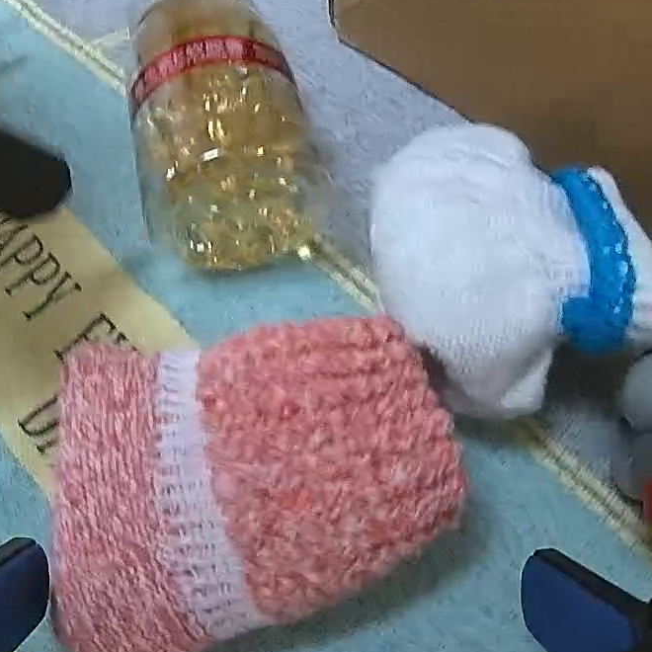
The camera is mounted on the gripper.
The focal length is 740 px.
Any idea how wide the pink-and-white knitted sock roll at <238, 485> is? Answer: about 8 cm
